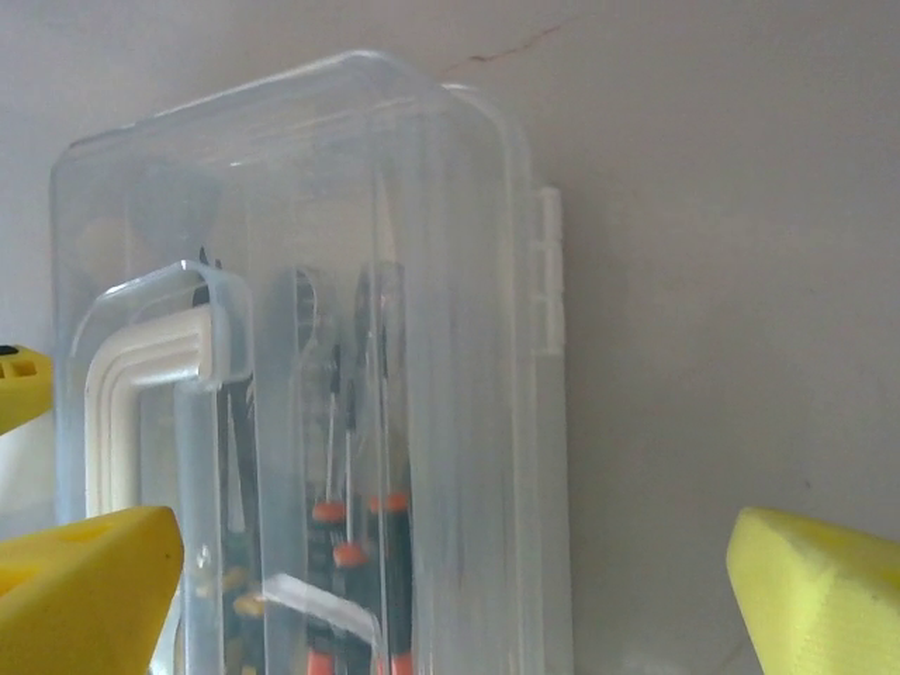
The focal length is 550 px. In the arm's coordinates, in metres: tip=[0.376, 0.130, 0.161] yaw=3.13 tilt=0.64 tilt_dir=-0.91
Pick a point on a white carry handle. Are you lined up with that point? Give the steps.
White carry handle: pixel (134, 408)
Spot straight below the gripper: (602, 428)
Offset right in the picture ≈ -0.116 m
Offset up in the picture ≈ 0.013 m
Picture right, in the arm's axes = (cos(yaw), sin(yaw)) = (cos(3.13), sin(3.13)) = (-1.000, 0.012)
Picture up, in the arm's axes = (-sin(yaw), cos(yaw)) = (-0.012, -1.000)
Move = offset right * picture right + offset up * picture up = -0.116 * (-1.000, 0.012) + 0.013 * (-0.012, -1.000) = (0.116, -0.014) m
Target = tip + move = (0.376, 0.130) + (0.116, -0.014) = (0.492, 0.116) m
Length of the move = sqrt(0.116^2 + (-0.014)^2) = 0.117 m
Lined up (within 0.02 m)? 0.117 >= 0.02, so no
